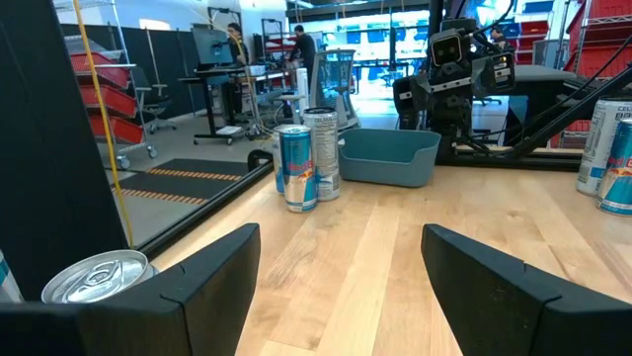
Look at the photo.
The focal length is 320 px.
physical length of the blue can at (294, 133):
15 cm.
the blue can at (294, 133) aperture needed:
6 cm.
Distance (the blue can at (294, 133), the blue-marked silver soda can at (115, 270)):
36 cm.
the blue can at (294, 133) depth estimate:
53 cm.
